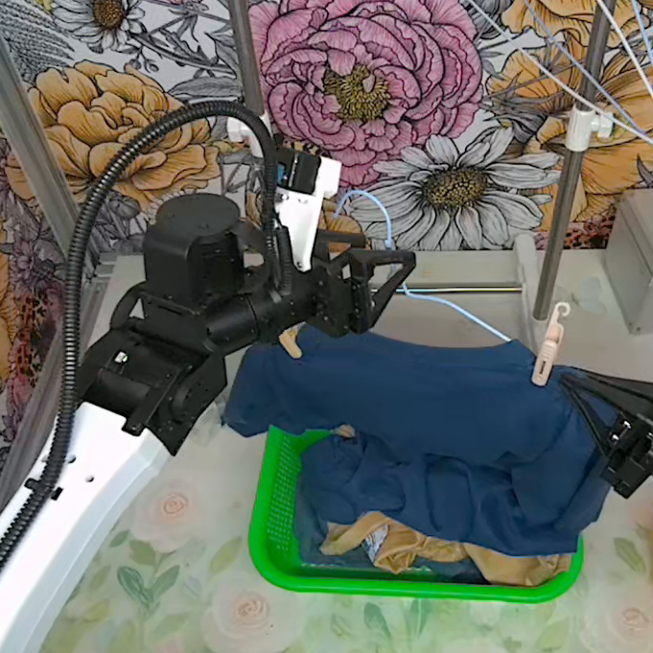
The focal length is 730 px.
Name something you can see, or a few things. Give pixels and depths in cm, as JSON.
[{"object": "tan t-shirt", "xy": [394, 550], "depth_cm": 80.4}]
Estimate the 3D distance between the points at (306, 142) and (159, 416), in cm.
71.5
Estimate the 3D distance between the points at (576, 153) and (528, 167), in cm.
28.9
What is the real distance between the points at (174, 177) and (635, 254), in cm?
72.2
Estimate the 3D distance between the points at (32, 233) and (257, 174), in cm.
72.6
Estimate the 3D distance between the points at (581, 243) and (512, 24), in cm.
43.2
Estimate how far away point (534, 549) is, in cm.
79.7
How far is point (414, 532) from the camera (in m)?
0.80
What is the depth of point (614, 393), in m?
0.61
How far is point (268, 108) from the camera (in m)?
1.06
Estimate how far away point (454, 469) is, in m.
0.83
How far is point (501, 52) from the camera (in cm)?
98.2
